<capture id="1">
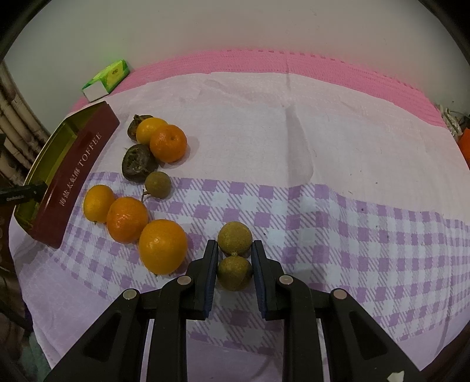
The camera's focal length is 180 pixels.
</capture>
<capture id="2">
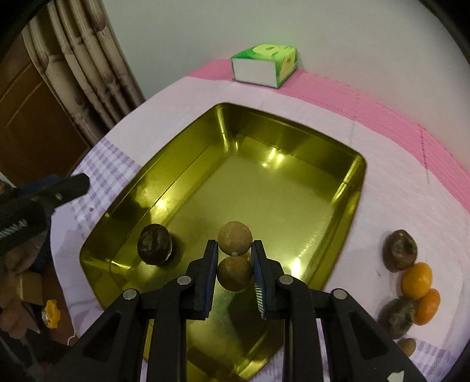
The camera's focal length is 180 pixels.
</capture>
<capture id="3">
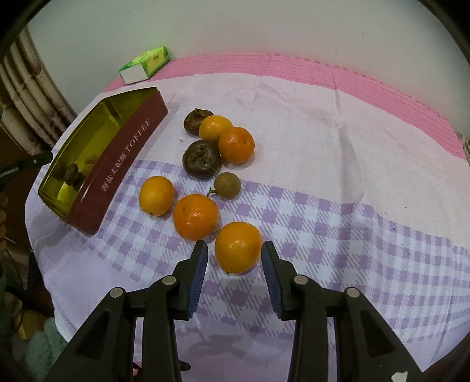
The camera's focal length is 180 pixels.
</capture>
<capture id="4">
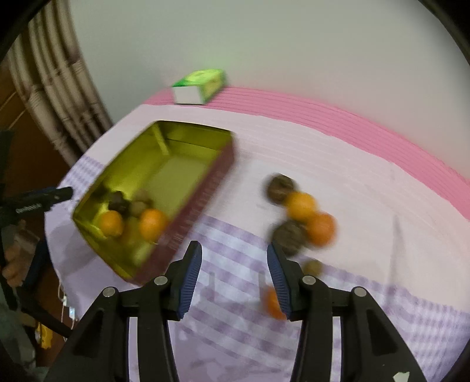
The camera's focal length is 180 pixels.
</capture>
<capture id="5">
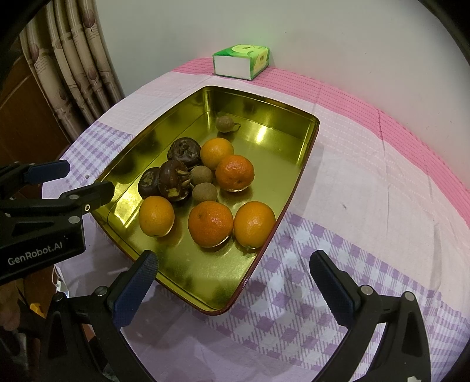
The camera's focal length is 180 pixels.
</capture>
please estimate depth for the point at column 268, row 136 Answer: 23.4 cm
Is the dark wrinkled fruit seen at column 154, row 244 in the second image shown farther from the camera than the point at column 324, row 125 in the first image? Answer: Nope
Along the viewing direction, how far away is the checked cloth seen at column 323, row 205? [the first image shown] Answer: 12.6 cm
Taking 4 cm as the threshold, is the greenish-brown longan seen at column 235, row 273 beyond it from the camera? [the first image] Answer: Yep
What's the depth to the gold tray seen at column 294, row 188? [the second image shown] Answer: 17.5 cm
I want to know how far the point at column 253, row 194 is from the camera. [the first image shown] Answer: 15.1 cm
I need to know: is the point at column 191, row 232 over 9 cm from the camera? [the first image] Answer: Yep
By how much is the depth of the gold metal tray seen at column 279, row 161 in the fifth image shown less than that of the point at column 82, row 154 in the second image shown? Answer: 60.3 cm
